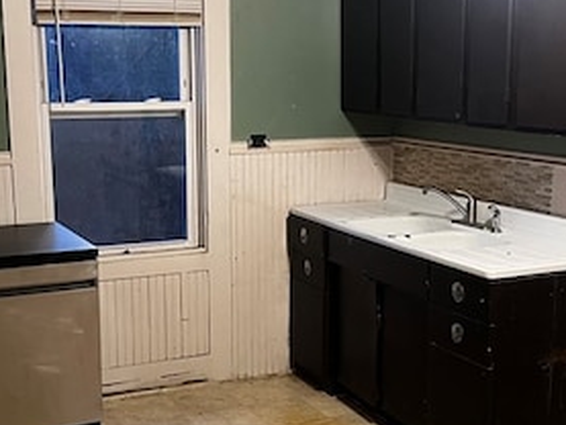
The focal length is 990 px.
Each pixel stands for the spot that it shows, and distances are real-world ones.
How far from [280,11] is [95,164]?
1.15 meters

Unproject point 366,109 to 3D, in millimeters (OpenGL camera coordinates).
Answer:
(400, 489, -4780)

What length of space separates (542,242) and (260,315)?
62.0 inches

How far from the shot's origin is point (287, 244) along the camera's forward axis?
497 cm

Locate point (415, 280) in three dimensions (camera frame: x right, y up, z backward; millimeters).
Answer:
(525, -272, -3911)

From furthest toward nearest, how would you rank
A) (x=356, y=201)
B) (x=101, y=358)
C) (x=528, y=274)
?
1. (x=356, y=201)
2. (x=101, y=358)
3. (x=528, y=274)

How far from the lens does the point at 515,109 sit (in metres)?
3.77

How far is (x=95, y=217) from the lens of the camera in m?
4.70

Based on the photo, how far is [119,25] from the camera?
447cm

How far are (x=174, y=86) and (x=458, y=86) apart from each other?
4.58 feet

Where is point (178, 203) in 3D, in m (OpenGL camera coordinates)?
(-0.51, 0.04, -4.85)

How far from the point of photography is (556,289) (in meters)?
3.57

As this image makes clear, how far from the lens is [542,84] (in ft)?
11.9

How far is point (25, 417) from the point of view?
12.6ft

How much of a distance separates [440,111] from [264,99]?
983 millimetres

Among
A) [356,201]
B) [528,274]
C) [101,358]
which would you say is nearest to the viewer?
[528,274]

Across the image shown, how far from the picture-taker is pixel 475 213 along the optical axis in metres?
4.47

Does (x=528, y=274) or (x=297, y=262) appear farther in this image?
(x=297, y=262)

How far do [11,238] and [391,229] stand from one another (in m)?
1.64

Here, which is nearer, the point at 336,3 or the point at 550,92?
the point at 550,92

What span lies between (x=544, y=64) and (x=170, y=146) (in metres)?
1.89

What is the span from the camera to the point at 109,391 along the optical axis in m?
4.69

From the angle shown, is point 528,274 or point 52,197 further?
point 52,197
